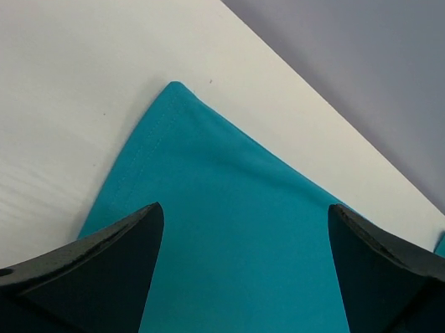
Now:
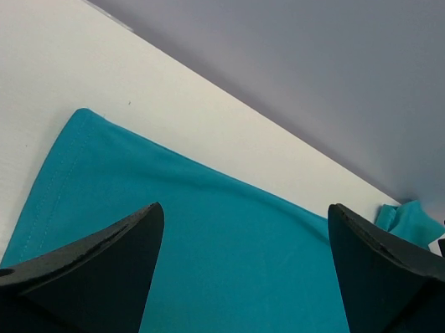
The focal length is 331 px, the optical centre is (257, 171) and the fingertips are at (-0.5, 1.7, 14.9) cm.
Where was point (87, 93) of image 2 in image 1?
[176, 66]
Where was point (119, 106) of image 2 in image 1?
[203, 84]
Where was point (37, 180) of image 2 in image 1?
[122, 152]
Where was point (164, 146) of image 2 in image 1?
[248, 135]
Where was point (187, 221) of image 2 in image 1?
[259, 219]
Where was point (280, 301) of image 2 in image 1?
[334, 318]
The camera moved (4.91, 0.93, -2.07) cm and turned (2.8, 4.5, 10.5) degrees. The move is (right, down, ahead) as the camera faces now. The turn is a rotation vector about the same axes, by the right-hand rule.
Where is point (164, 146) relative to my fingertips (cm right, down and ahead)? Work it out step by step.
Match in image 1: (248, 135)
Lens distortion: small
With the camera's turn undone = (248, 135) rotated by (-2.8, -4.5, -10.5) degrees = (217, 156)
Disparity in x = 217 - 164 = 53 px
Pixels from centre = 217 - 257 = -40 px
Depth = (focal length * move right - pixels from centre * move ahead) / disparity = (331 * 4.91 - (-40) * (-2.07)) / 53 = (1625.21 - 82.8) / 53 = 1542.41 / 53 = 29.1 cm
Right of the camera = (x - centre x) * depth / focal length = (164 - 257) * 29.1 / 331 = -8.2 cm
Down from the camera = (y - centre y) * depth / focal length = (146 - 171) * 29.1 / 331 = -2.2 cm
Offset = (right, down, depth) - fingertips = (-8.2, -2.2, 29.1) - (-0.5, 1.7, 14.9) = (-7.7, -3.9, 14.2) cm
Is that point where the fingertips would close? no
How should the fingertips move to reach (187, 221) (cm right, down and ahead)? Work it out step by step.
Match in image 1: (259, 219)
Lens distortion: small
With the camera's turn undone = (259, 219) rotated by (-2.8, -4.5, -10.5) degrees = (243, 237)
Disparity in x = 243 - 187 = 56 px
Pixels from centre = 243 - 257 = -14 px
Depth = (focal length * move right - pixels from centre * move ahead) / disparity = (331 * 4.91 - (-14) * (-2.07)) / 56 = (1625.21 - 28.98) / 56 = 1596.23 / 56 = 28.5 cm
Right of the camera = (x - centre x) * depth / focal length = (187 - 257) * 28.5 / 331 = -6.0 cm
Down from the camera = (y - centre y) * depth / focal length = (221 - 171) * 28.5 / 331 = 4.3 cm
Offset = (right, down, depth) - fingertips = (-6.0, 4.3, 28.5) - (-0.5, 1.7, 14.9) = (-5.5, 2.6, 13.6) cm
Is that point where the fingertips would close? no
